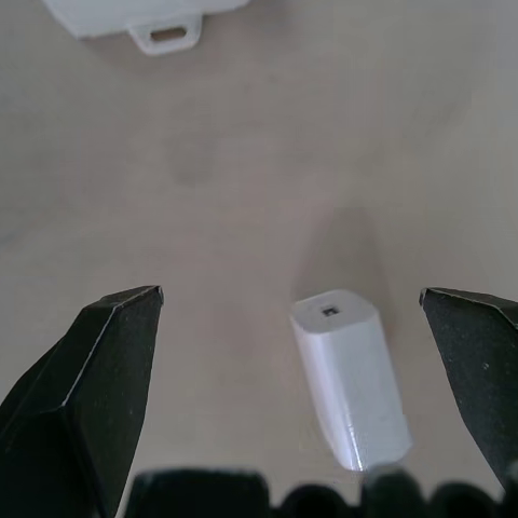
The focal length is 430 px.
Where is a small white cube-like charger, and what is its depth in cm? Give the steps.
Pixel: (342, 344)
Edge pixels: (328, 292), (375, 464)
Apparent size = √((375 - 328)² + (464 - 292)²) = 178 px
Physical size ≈ 5.7 cm
Depth = focal length × physical size / apparent size = 430 × 5.7 / 178 = 13.8 cm
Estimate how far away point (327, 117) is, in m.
0.15
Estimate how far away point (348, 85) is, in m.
0.15
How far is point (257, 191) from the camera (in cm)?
14.9
